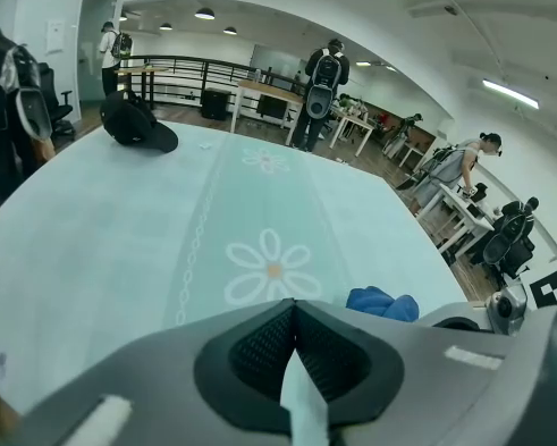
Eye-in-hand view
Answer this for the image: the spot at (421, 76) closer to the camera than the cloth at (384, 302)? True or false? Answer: False
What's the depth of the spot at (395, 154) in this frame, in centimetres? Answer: 482.9 centimetres
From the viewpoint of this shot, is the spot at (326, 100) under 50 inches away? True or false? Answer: False
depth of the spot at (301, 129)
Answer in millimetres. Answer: 2506 millimetres
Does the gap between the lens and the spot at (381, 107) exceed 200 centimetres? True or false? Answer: True
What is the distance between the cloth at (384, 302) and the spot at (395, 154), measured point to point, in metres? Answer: 6.505 metres
